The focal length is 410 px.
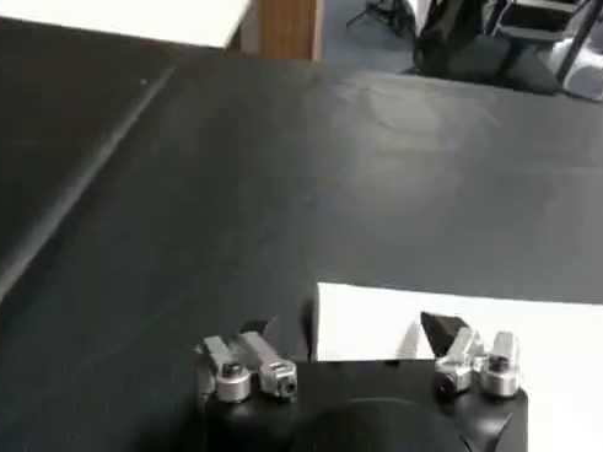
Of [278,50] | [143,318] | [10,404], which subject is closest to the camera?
[10,404]

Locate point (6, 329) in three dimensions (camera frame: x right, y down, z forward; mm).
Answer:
(-153, 54, 224)

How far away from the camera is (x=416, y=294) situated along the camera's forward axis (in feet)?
0.84

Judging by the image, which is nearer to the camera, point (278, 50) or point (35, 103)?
point (35, 103)

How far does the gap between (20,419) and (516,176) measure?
0.40 m

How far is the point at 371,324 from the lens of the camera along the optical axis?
23.5 cm

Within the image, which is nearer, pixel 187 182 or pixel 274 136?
pixel 187 182

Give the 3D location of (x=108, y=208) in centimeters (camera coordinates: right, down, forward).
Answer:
(-13.4, -1.3, 29.5)

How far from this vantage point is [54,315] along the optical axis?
233 mm

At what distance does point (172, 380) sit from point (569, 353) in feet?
0.72

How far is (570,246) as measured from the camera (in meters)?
0.30

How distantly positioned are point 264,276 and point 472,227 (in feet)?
0.56

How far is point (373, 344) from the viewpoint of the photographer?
0.735 feet

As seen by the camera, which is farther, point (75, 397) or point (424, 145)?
point (424, 145)

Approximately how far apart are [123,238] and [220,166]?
0.332ft

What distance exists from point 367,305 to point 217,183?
156 millimetres

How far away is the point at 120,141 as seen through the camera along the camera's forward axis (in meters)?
0.35

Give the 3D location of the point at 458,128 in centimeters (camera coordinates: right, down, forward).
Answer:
(17.0, -10.5, 42.4)

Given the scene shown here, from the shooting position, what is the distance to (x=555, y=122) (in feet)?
1.49

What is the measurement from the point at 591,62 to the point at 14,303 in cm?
321.2

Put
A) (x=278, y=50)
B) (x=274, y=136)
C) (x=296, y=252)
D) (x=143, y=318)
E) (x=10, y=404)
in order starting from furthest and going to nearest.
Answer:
(x=278, y=50) > (x=274, y=136) > (x=296, y=252) > (x=143, y=318) > (x=10, y=404)

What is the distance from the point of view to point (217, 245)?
27.9 centimetres

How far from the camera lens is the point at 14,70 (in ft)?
1.40
